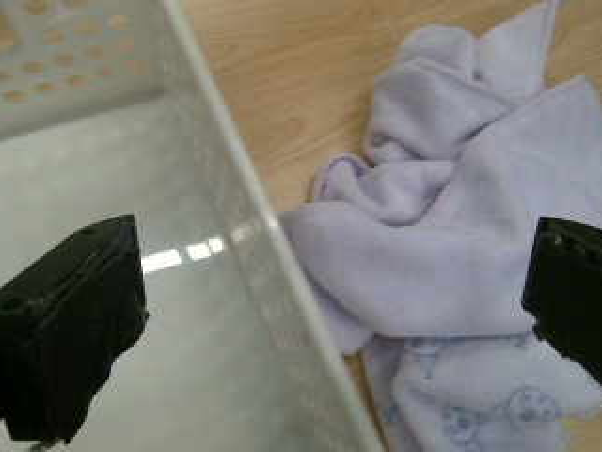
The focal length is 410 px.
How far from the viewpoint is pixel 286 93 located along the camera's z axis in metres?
0.26

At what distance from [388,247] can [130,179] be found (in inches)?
5.55

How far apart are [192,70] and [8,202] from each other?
126mm

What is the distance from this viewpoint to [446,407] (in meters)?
0.20

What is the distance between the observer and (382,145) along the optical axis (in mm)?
243

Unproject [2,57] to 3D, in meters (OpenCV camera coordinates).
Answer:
(-0.133, -0.075, 0.178)

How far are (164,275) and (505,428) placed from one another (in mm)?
190

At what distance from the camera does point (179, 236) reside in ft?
0.71

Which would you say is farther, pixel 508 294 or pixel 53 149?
pixel 53 149

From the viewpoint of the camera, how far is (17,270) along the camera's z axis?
197mm

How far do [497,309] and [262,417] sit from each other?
4.91 inches

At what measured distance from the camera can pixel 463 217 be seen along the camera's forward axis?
0.21m

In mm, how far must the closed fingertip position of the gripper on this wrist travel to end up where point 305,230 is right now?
75

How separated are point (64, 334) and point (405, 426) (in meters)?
0.20

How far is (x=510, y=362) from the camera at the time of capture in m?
0.20

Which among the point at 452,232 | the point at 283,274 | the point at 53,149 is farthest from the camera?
the point at 53,149

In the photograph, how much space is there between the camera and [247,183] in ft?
0.50

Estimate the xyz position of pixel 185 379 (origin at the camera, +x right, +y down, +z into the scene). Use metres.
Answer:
(-0.057, 0.076, 0.200)

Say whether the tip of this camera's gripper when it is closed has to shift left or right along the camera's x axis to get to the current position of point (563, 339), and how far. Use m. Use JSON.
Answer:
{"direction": "right", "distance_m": 0.046}

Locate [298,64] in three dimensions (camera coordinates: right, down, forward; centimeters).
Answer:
(-0.2, -10.4, 26.3)

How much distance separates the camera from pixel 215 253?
0.22m

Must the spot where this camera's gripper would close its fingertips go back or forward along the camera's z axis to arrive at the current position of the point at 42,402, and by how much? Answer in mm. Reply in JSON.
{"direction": "back", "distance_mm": 53}

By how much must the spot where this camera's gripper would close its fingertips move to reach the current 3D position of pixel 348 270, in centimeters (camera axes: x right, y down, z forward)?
(1.4, 1.8, 7.4)

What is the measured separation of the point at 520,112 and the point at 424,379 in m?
0.15

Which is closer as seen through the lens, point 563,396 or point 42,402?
point 42,402

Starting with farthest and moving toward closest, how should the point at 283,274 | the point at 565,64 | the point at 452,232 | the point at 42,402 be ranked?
the point at 565,64
the point at 452,232
the point at 283,274
the point at 42,402
